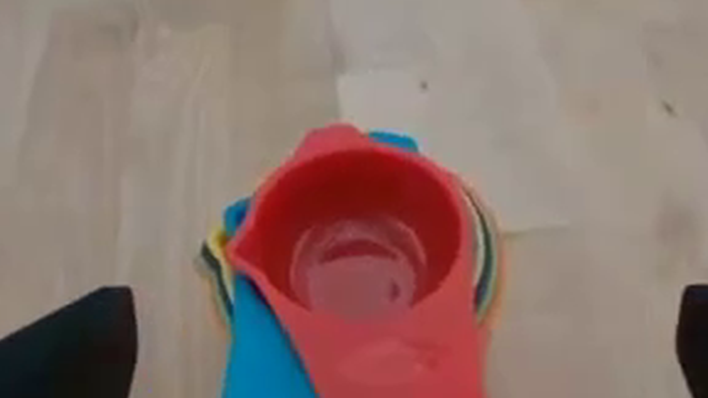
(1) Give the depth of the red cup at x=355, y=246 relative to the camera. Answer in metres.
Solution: 0.228 m
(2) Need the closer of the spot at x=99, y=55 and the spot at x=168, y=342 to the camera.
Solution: The spot at x=168, y=342
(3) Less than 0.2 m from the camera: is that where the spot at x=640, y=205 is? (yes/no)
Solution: No
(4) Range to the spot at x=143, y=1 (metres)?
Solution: 0.395 m
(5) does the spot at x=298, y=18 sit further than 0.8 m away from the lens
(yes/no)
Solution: No
